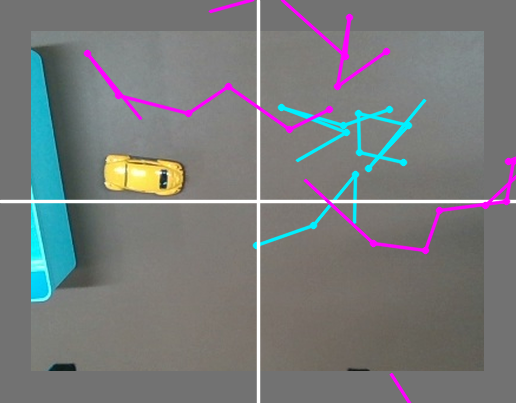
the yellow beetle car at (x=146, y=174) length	10.8 centimeters.
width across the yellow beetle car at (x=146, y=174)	4.4 centimeters.
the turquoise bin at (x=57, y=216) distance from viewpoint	59.1 centimeters.
